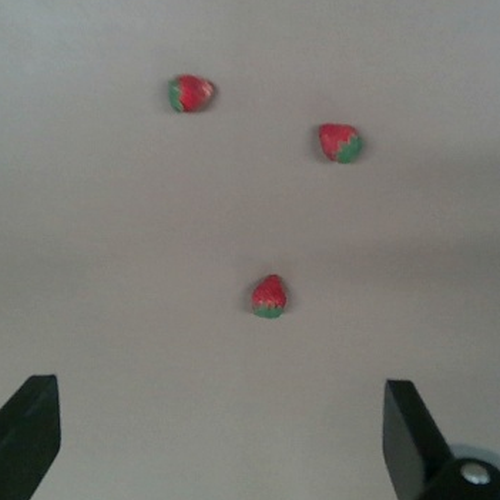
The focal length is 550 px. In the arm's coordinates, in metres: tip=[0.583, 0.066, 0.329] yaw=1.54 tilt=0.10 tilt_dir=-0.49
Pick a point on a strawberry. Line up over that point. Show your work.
Strawberry: at (339, 140)
Spot straight below the gripper: (264, 177)
Gap right in the picture ~ 0.063 m
Gap up in the picture ~ 0.037 m
Picture right, in the arm's axes = (cos(yaw), sin(yaw)) = (cos(1.54), sin(1.54)) = (0.031, 1.000)
Picture up, in the arm's axes = (-sin(yaw), cos(yaw)) = (-1.000, 0.031)
Move = gap right * picture right + gap up * picture up = 0.063 * (0.031, 1.000) + 0.037 * (-1.000, 0.031) = (-0.035, 0.064) m
Goal = tip + move = (0.583, 0.066) + (-0.035, 0.064) = (0.548, 0.130) m
Distance to move = sqrt((-0.035)**2 + 0.064**2) = 0.073 m
Already lined up (within 0.02 m)? 0.073 >= 0.02, so no
